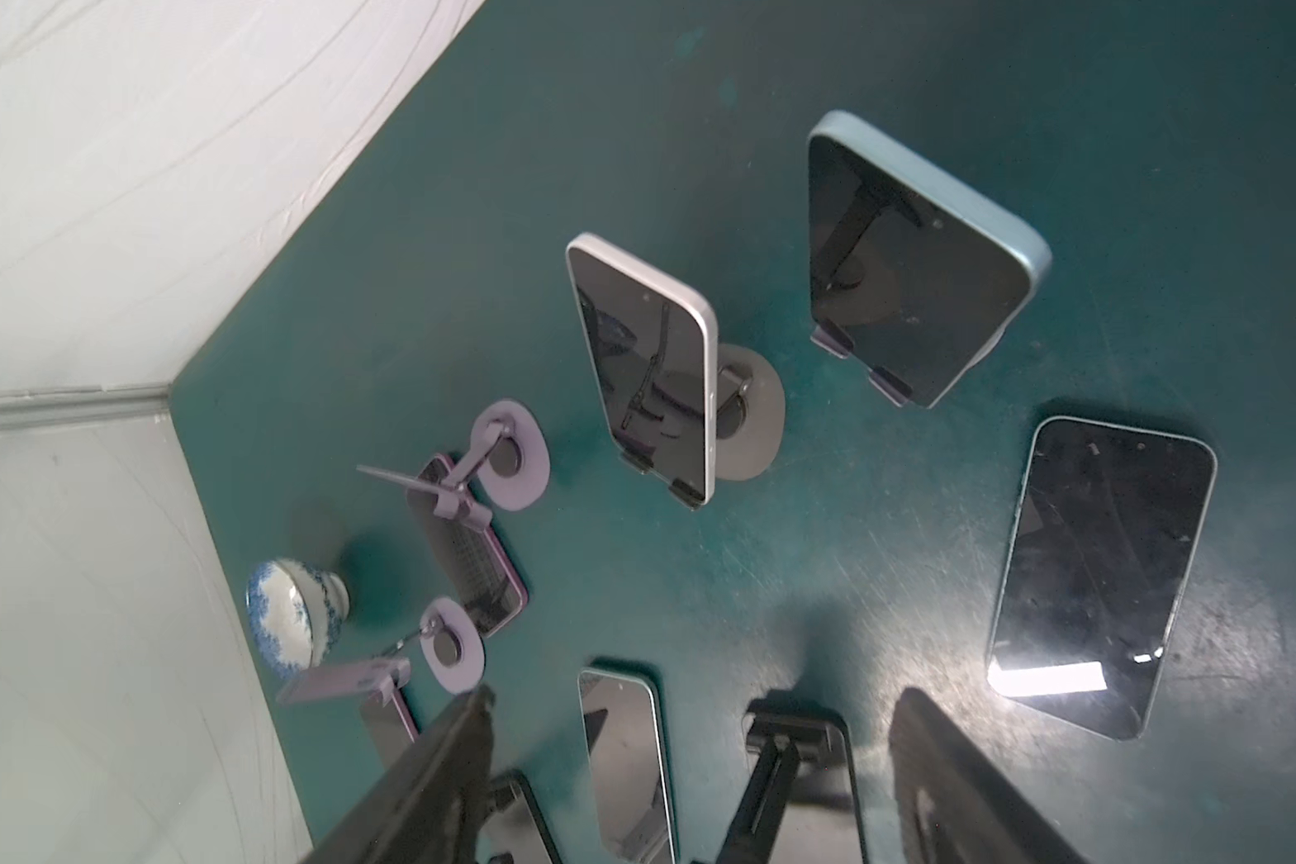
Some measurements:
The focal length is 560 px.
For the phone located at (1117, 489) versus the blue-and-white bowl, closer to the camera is the phone.
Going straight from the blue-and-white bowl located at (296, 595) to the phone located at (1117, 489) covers 26.2 inches.
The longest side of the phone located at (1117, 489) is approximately 5.8 inches.
